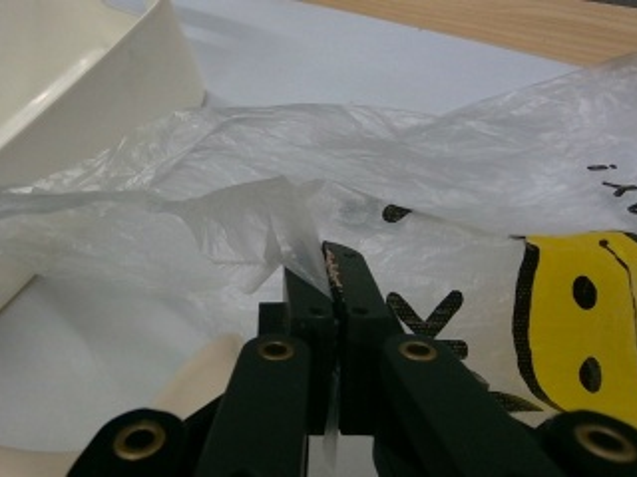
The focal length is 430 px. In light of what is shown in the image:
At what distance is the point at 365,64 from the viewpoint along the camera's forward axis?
1.106 ft

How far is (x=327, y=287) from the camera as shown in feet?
0.30

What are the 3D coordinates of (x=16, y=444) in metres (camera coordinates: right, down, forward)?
(-0.169, 0.116, 0.225)

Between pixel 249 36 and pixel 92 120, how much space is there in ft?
0.60

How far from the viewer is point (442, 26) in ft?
1.22

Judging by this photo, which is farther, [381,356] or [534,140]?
[534,140]

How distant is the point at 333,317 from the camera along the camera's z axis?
0.08m

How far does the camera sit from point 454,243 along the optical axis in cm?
23.3

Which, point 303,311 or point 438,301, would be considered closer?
point 303,311

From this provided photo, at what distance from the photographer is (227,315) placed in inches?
9.70

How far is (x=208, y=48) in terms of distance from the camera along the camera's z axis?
384mm

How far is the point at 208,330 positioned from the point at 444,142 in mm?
185

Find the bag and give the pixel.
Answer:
[255, 187]

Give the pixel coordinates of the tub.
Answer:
[6, 120]

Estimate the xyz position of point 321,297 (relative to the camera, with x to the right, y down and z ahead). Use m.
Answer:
(0.000, 0.012, 0.089)

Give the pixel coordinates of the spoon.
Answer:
[190, 382]

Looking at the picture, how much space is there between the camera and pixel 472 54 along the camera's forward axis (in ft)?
1.06

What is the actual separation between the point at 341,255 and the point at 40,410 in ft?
0.74

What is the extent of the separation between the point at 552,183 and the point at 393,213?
0.289 ft

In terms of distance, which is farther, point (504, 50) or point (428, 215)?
point (504, 50)
